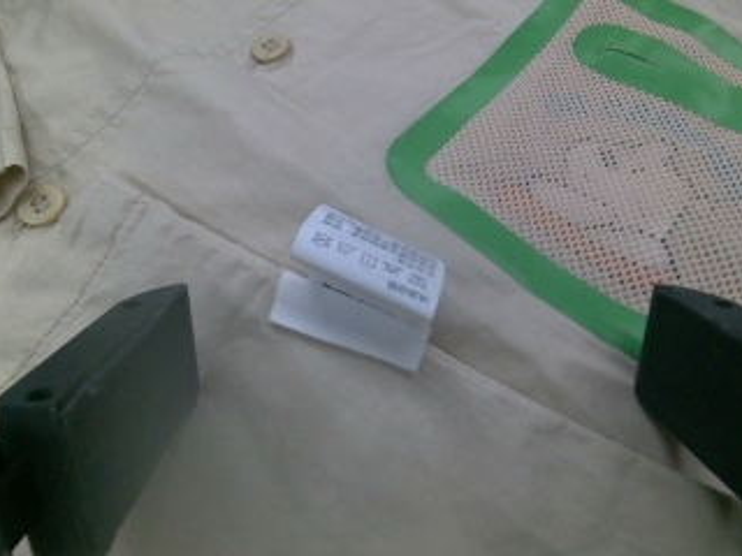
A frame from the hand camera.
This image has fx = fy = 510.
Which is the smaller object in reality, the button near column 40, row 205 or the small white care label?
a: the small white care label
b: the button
b
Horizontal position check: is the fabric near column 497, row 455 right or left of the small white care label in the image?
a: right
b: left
a
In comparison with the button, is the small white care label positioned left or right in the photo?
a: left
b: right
b
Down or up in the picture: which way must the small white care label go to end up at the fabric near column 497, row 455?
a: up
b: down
b
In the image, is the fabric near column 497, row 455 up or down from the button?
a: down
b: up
a
